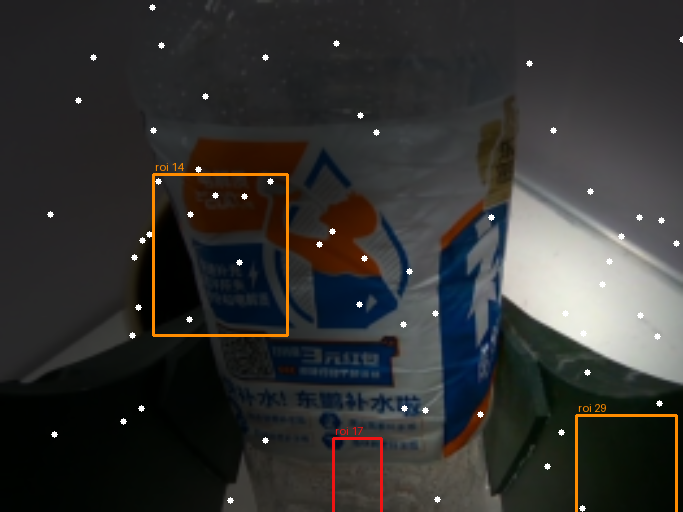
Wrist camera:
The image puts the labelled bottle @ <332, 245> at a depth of 8 centimetres.
